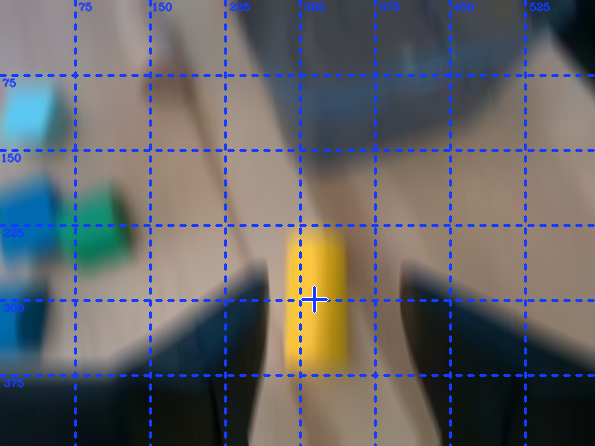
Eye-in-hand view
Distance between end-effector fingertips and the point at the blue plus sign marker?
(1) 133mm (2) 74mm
2
